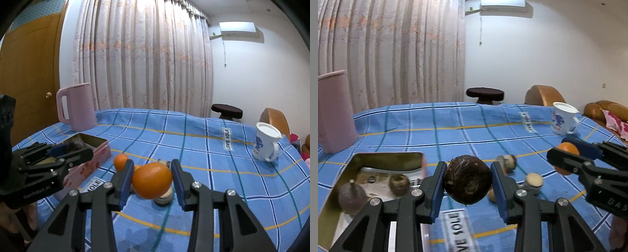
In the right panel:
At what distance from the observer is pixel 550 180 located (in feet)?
0.780

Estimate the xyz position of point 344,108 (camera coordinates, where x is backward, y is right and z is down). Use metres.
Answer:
(-0.272, -0.347, -0.051)

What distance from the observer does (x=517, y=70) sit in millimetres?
2407

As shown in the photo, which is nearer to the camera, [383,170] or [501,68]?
[383,170]

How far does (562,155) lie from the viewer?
124mm

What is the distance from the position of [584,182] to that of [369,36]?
1348mm

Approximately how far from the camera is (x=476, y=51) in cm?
244.3

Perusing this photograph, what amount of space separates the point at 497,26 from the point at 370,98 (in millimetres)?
2403

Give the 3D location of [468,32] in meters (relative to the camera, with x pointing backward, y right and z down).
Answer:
(-2.305, -0.067, -1.798)

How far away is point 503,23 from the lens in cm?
208.9

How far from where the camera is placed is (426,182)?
8.7 cm

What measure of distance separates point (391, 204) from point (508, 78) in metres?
2.708

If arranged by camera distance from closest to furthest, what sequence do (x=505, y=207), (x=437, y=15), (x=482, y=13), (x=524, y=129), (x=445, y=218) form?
(x=505, y=207), (x=445, y=218), (x=524, y=129), (x=437, y=15), (x=482, y=13)

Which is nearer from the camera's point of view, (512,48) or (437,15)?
(437,15)

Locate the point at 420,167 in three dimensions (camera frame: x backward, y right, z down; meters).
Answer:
(-0.246, -0.098, 0.077)

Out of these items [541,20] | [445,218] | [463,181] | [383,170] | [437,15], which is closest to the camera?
[463,181]

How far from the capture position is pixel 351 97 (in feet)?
2.434

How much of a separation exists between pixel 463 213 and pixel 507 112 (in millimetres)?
369

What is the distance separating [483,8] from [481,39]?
0.677m

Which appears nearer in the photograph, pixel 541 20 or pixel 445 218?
pixel 445 218

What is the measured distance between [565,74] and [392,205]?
2.918 meters

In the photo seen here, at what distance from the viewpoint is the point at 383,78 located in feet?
3.397

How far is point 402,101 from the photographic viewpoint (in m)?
1.328
